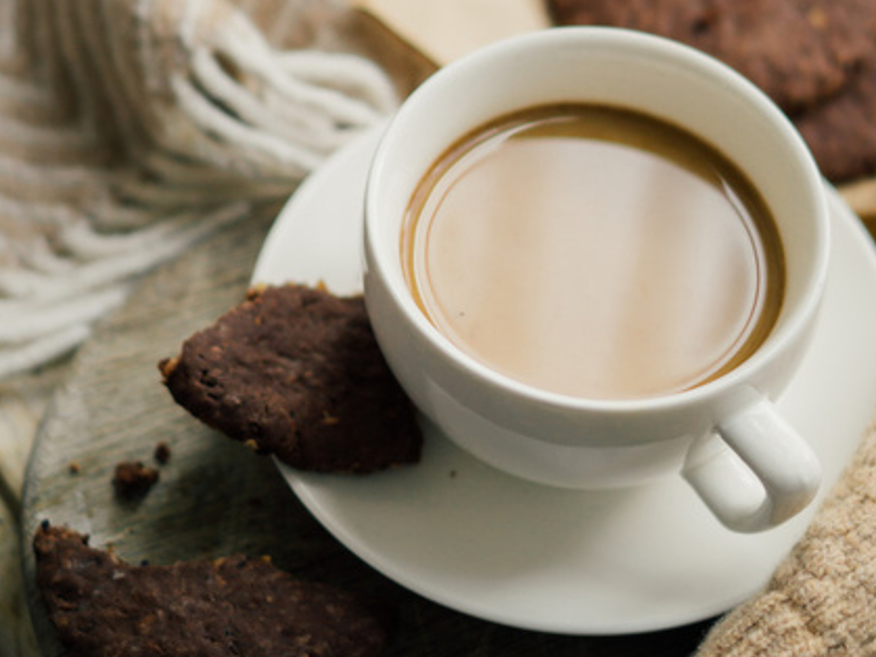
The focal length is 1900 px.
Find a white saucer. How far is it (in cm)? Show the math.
Pixel: (555, 526)
Endpoints: (285, 469), (837, 476)
Apparent span = √((837 - 285)² + (476 - 469)²) = 552 px
True span ≈ 12.4 cm
Distance from the camera = focal length × true span / apparent span = 1900 × 12.4 / 552 = 42.7 cm
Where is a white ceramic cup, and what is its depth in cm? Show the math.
Pixel: (611, 429)
Endpoints: (490, 49), (741, 530)
Apparent span = √((741 - 490)² + (530 - 49)²) = 543 px
True span ≈ 11.7 cm
Distance from the camera = focal length × true span / apparent span = 1900 × 11.7 / 543 = 40.9 cm
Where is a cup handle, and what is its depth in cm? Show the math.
Pixel: (753, 469)
Endpoints: (682, 476), (818, 463)
Apparent span = √((818 - 682)² + (476 - 463)²) = 137 px
True span ≈ 2.8 cm
Distance from the camera = focal length × true span / apparent span = 1900 × 2.8 / 137 = 38.8 cm
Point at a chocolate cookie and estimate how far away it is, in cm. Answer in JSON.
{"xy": [201, 628], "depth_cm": 41.6}
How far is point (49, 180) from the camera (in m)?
0.545
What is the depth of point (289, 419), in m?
0.423
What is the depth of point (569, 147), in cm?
46.8
